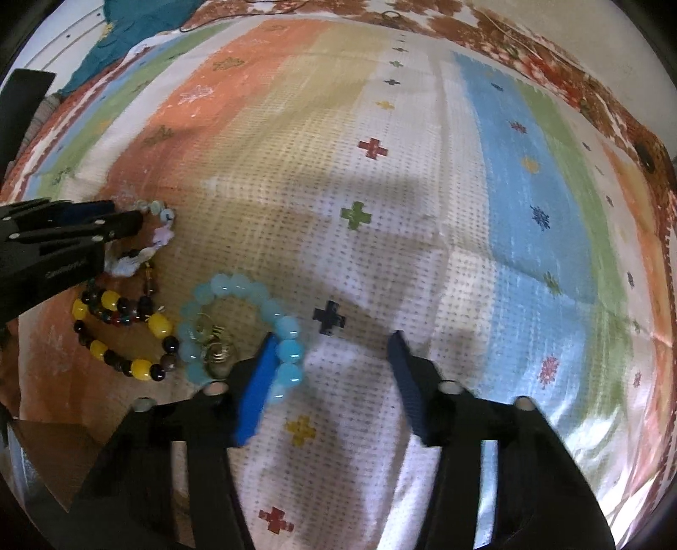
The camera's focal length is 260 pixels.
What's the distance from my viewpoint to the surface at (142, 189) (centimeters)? ~14.8 centimeters
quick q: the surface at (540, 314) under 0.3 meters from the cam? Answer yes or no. Yes
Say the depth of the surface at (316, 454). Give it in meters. ~0.101 meters
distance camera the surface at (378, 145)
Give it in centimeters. ~16.1 centimeters
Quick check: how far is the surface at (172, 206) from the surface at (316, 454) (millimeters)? ~171 millimeters
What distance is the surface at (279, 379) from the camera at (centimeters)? ~11.0 centimeters
